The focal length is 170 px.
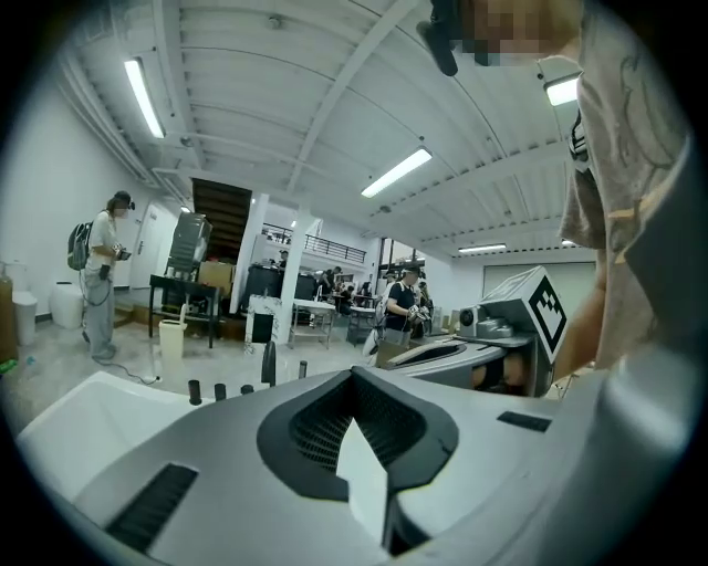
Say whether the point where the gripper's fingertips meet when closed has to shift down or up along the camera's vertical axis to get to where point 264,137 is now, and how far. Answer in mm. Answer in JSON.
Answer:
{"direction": "up", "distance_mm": 1998}

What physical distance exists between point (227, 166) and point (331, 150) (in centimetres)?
191.2

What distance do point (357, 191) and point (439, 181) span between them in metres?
1.425

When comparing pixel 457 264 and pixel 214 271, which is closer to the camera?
pixel 214 271

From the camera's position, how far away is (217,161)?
1988 millimetres

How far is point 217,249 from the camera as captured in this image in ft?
11.497

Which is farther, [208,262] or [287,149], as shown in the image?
[208,262]

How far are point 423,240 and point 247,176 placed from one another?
4.581m

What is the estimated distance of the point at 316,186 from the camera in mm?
2790

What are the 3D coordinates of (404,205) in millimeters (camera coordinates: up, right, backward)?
(1459, 922, -2864)

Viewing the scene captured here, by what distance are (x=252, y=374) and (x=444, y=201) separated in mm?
3870

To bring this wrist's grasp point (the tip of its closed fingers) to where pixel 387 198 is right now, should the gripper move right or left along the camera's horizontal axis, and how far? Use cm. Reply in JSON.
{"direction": "right", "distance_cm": 61.5}

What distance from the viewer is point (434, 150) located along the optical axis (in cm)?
161.4

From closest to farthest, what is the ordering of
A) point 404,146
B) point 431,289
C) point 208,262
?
point 404,146 → point 208,262 → point 431,289

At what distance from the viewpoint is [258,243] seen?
3988 mm

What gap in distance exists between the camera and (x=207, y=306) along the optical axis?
242.3 cm

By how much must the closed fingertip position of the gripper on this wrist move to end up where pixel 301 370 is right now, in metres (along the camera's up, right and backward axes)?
(-0.278, -0.208, -0.461)

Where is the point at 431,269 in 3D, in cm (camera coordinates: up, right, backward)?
(54.7, 297.5, -606.7)

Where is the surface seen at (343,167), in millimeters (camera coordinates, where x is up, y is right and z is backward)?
(1763, -169, -2230)

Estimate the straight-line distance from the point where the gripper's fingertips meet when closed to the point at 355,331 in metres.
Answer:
3.505

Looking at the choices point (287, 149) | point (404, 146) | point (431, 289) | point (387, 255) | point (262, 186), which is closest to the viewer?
point (404, 146)

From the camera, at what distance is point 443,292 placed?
5707 mm

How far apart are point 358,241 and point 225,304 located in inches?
163.87

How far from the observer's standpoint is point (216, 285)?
7.315ft

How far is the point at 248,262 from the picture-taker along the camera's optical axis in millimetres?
3313

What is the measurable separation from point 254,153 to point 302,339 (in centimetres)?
337.5

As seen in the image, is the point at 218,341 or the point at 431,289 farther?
the point at 431,289
